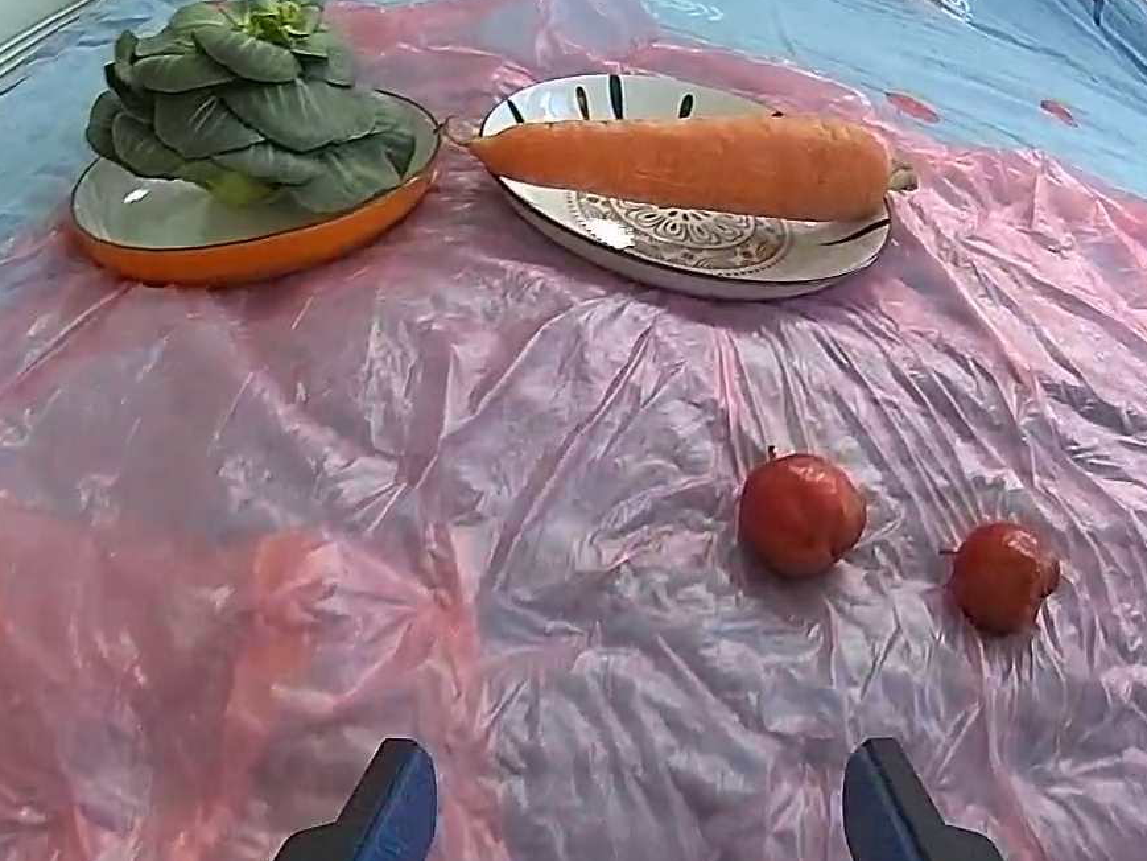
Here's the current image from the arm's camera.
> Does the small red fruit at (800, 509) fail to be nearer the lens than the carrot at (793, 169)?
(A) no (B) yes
A
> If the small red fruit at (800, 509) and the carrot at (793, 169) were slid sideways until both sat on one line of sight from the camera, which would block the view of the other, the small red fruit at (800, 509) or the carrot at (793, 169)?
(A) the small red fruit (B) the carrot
A
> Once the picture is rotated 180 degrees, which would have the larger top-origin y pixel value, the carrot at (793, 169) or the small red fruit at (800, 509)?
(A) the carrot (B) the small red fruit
A
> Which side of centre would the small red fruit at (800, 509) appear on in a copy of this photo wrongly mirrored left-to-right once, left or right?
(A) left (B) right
A
